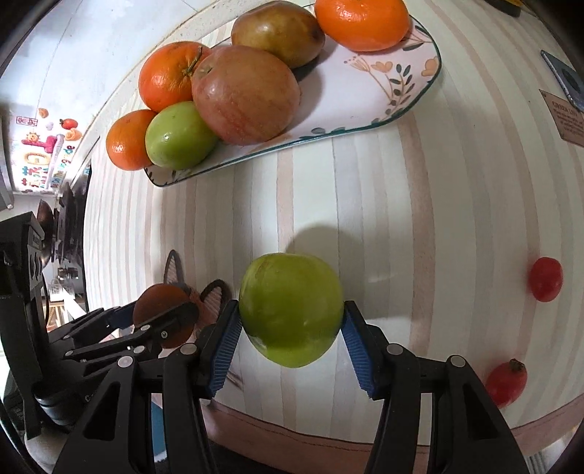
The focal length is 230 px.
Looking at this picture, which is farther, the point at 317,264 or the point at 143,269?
the point at 143,269

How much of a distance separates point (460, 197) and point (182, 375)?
14.8cm

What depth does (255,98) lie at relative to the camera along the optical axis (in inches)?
3.55

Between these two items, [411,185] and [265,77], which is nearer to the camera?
[265,77]

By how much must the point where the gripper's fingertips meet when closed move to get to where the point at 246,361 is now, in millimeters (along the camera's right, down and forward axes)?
(-34, 48, 23)

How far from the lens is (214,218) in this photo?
166 millimetres

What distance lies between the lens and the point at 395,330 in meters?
0.11

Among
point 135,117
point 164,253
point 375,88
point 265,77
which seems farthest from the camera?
point 164,253

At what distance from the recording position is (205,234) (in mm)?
170

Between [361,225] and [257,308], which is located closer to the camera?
[257,308]

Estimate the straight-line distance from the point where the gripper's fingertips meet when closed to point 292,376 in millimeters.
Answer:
51

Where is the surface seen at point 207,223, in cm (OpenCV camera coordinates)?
(-6.5, -1.9, 16.9)

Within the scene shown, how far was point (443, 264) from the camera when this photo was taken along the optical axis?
0.326 ft

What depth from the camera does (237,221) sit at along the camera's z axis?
0.16m

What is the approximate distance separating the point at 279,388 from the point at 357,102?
19.6cm

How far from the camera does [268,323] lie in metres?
0.09

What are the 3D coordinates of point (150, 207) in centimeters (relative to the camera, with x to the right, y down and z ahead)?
(-15.3, -4.5, 21.1)

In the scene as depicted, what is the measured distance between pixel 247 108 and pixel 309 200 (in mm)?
64

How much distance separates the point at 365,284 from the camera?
0.12 metres

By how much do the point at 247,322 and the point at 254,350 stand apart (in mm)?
65

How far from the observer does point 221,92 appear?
0.09 meters

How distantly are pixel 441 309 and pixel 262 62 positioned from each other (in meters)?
0.16

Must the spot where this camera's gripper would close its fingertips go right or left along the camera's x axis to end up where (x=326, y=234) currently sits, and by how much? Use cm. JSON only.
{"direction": "right", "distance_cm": 1.9}

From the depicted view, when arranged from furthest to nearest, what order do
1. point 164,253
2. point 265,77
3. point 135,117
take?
point 164,253, point 135,117, point 265,77

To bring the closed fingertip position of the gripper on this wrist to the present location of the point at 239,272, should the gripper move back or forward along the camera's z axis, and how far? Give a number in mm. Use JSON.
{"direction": "forward", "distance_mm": 25}

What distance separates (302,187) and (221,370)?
0.11 meters

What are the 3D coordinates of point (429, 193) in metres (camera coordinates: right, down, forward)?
(0.075, -0.029, 0.103)
